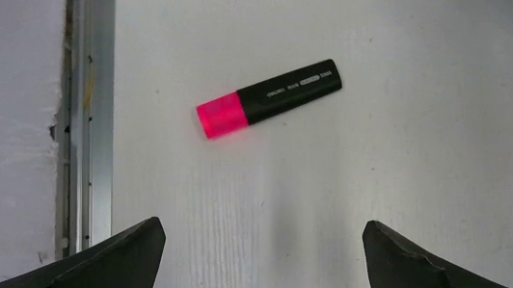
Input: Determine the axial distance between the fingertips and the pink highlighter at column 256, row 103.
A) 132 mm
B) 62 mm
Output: A
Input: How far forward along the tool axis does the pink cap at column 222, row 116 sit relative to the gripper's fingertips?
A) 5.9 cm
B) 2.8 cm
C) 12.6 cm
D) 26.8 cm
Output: C
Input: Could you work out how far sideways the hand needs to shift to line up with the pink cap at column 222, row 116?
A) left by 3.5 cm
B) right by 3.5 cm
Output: A
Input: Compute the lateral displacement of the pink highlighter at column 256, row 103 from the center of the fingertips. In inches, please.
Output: left by 0.4 in
